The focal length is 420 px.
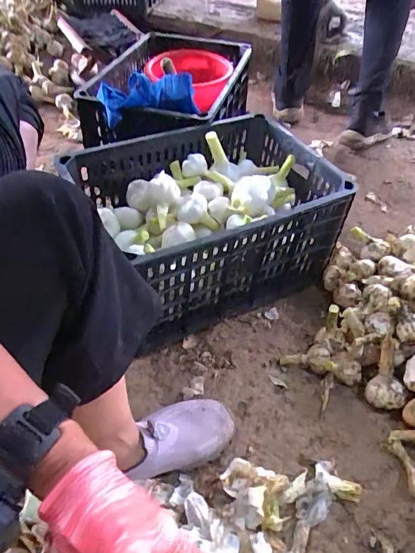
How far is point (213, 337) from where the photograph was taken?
2.404 feet

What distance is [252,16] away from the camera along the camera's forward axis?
1148 millimetres

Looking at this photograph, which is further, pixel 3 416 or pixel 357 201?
pixel 357 201

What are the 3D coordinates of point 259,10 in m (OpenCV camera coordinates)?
(0.146, -0.749, 1.171)

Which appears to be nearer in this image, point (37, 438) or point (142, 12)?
point (37, 438)

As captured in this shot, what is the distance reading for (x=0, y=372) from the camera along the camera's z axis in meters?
0.294

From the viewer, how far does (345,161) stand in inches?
43.60

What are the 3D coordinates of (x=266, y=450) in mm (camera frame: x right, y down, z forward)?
(84, 248, 592)

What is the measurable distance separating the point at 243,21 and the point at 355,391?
1067 millimetres

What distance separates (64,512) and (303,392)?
0.471 meters

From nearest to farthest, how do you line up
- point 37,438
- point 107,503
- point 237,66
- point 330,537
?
1. point 107,503
2. point 37,438
3. point 330,537
4. point 237,66

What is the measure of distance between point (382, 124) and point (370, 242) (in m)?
0.385

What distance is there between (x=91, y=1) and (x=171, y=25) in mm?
362

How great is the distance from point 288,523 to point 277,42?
3.751 feet

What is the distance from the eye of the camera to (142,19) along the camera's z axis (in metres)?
1.427

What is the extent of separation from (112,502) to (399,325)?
542mm

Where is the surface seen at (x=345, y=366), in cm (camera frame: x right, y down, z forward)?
(22.3, 14.5, 67.1)

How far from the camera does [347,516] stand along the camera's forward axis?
1.781ft

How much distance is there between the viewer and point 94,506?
250mm

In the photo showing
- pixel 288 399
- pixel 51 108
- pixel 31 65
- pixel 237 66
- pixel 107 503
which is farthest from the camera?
pixel 31 65

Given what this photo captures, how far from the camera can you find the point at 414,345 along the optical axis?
2.104ft

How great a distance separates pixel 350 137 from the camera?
3.363ft
